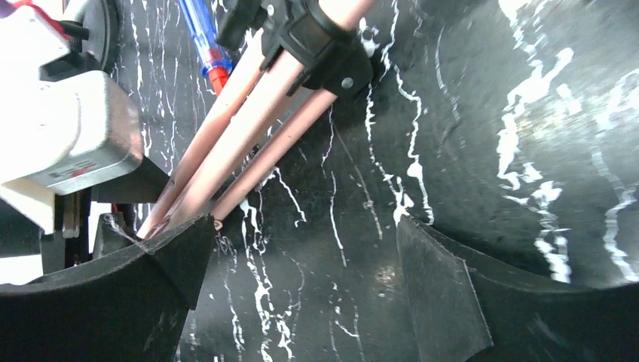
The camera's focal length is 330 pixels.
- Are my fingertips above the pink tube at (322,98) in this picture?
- no
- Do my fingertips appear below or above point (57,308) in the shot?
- above
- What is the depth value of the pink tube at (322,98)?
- 16.5 cm
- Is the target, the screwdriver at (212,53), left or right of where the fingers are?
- left
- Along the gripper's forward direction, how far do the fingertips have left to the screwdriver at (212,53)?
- 15.0 cm
